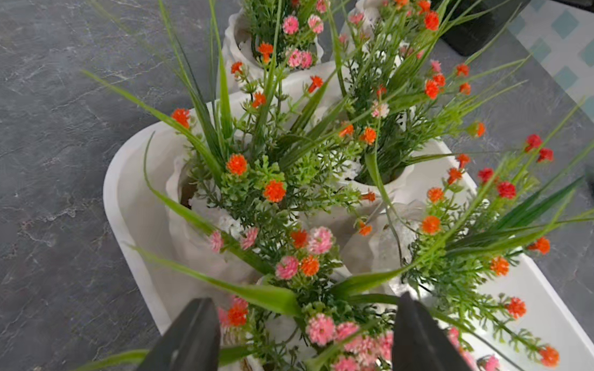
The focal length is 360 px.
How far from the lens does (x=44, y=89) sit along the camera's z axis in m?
0.38

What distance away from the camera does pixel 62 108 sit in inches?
14.56

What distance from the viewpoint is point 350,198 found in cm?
21.6

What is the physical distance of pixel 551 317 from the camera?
297mm

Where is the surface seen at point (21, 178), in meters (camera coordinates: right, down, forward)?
(-0.240, -0.005, 0.315)

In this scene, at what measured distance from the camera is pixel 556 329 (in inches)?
11.69

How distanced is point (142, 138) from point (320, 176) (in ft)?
0.42

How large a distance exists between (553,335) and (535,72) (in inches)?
20.28

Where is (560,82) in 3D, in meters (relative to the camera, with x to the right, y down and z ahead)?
(0.468, -0.169, 0.657)

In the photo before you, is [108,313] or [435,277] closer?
[435,277]

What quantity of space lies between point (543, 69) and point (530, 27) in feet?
0.25

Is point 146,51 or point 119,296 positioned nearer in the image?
point 119,296

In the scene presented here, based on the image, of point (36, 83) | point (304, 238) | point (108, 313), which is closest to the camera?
point (304, 238)

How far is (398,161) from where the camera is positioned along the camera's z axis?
0.851 feet

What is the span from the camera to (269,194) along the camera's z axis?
185 mm

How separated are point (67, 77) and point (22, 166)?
120 millimetres

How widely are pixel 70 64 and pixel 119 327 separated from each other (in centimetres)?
28.6

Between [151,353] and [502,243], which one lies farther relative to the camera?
[502,243]

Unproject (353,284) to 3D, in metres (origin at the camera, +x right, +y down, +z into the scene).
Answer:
(0.027, 0.045, 0.171)

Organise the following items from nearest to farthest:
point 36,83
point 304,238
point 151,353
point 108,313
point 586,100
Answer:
point 151,353 < point 304,238 < point 108,313 < point 36,83 < point 586,100

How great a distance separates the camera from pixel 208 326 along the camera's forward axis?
0.08 metres

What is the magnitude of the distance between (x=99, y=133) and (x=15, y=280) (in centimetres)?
15.2

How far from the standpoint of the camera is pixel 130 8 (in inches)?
17.66
